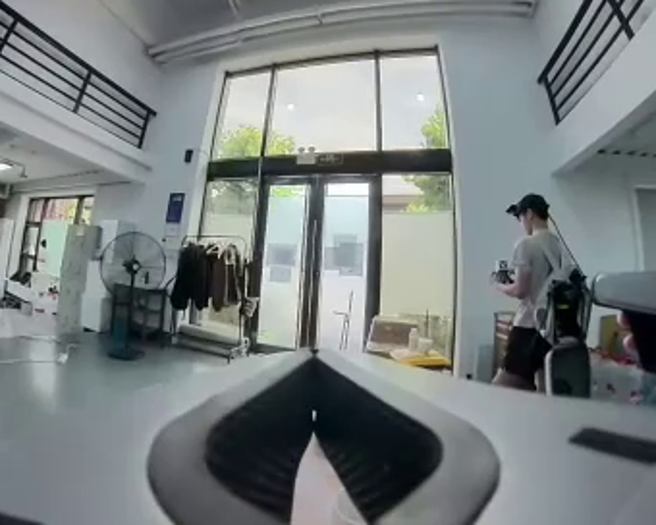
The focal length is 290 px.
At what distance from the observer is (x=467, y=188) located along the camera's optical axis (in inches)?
125.87

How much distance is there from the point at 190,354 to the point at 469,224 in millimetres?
3741

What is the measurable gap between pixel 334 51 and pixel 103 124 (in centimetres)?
375.8

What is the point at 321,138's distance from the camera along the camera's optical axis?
383.5 centimetres

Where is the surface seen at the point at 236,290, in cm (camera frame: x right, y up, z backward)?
(-114.3, -37.3, -359.1)

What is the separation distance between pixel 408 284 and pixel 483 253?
3.148ft

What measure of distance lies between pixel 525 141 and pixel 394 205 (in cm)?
186.1

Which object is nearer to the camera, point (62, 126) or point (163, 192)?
point (62, 126)

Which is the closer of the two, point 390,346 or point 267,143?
point 390,346

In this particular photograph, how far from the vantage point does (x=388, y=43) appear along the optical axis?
3511 mm

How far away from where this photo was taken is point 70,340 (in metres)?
3.072

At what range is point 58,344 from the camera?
2.824m

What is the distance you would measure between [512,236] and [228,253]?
11.069 ft

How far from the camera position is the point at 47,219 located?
496.7 cm

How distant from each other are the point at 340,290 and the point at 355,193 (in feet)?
4.183

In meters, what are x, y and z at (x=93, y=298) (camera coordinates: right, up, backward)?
(-3.390, -0.660, -3.574)

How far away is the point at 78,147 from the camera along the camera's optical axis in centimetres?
286.8

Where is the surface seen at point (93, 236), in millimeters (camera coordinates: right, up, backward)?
(-3625, 268, -3734)

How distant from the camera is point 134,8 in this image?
9.910 feet

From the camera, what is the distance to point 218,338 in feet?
12.441
